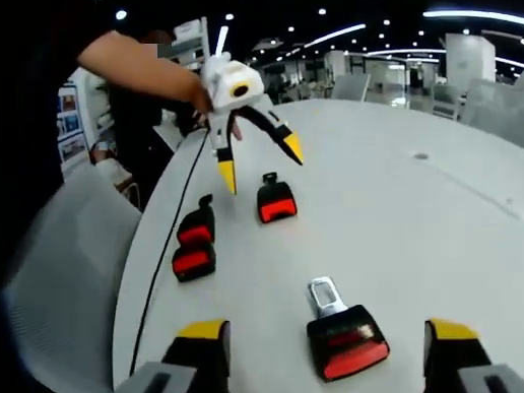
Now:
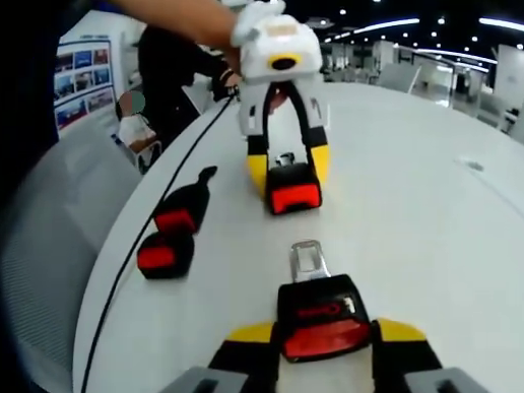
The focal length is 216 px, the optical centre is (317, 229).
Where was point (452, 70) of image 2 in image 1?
[404, 67]
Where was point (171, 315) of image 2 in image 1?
[208, 301]
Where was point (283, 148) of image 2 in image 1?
[262, 172]
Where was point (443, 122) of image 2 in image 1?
[394, 123]
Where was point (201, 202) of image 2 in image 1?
[210, 221]
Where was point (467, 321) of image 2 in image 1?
[420, 261]
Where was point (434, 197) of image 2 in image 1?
[385, 187]
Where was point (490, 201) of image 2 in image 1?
[434, 180]
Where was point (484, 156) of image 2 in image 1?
[431, 146]
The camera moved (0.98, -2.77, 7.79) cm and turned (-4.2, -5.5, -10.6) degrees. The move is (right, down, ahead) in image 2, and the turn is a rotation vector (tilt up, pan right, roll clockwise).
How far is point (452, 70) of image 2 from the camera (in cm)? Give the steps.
Match in image 1: (404, 67)
Lens distortion: too large to triangulate
Depth ≈ 359.7 cm
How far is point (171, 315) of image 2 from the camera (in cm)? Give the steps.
Match in image 1: (208, 301)
Lens distortion: too large to triangulate
Depth ≈ 12.9 cm
